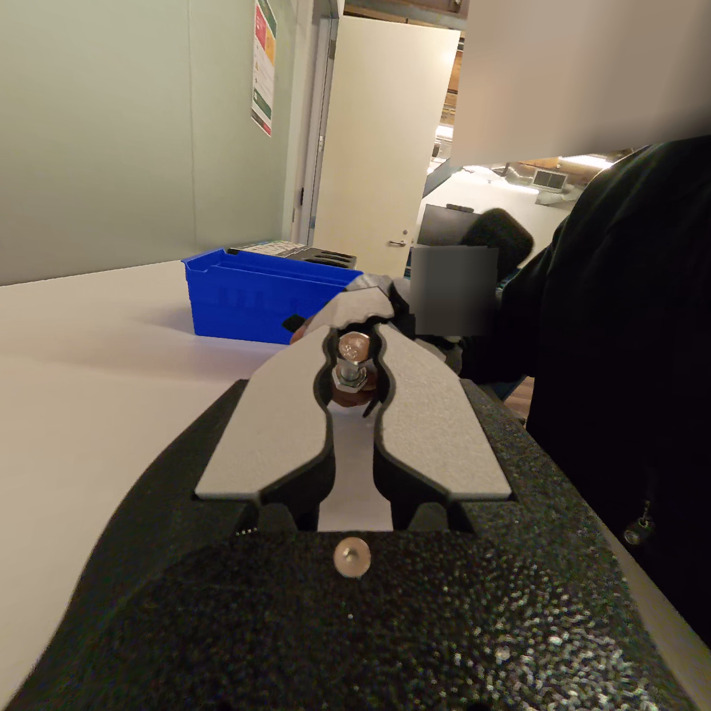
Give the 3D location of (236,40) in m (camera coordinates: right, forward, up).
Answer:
(-0.403, 1.012, 1.070)

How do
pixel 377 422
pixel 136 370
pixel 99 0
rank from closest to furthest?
pixel 377 422, pixel 136 370, pixel 99 0

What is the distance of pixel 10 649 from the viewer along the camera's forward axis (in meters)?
0.115

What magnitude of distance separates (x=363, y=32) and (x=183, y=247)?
2.541 meters

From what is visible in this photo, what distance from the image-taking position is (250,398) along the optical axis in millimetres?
89

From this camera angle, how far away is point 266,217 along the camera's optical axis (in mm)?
1621

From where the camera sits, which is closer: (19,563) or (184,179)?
(19,563)

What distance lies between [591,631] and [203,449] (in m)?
0.079

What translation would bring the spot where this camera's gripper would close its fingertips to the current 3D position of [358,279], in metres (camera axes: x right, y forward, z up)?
(0.002, 0.069, 0.044)

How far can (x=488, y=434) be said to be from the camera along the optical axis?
0.257ft

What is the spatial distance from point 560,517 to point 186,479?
0.079 metres

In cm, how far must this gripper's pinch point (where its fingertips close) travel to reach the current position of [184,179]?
100.7

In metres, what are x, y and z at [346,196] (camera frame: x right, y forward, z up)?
(-0.084, 2.651, 1.417)

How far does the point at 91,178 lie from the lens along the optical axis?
58.0 cm

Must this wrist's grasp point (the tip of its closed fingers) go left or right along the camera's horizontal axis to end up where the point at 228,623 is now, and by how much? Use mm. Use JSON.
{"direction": "left", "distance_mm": 18}

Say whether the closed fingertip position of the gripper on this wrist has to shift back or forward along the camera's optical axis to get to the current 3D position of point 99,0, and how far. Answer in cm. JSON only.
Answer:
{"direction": "forward", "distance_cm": 39.2}

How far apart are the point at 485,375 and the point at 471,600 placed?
417 millimetres

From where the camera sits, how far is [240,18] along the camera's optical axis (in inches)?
39.83

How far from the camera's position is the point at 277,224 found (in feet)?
6.090

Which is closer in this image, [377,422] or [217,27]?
[377,422]

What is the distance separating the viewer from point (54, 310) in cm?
40.9

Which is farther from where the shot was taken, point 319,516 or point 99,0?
point 99,0

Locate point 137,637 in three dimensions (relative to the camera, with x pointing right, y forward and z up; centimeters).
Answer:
(-3.0, 4.1, -3.9)

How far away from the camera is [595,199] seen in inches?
11.74

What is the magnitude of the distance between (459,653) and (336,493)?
182 millimetres

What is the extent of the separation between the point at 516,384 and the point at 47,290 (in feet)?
2.520

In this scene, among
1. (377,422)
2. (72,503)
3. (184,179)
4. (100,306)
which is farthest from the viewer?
(184,179)
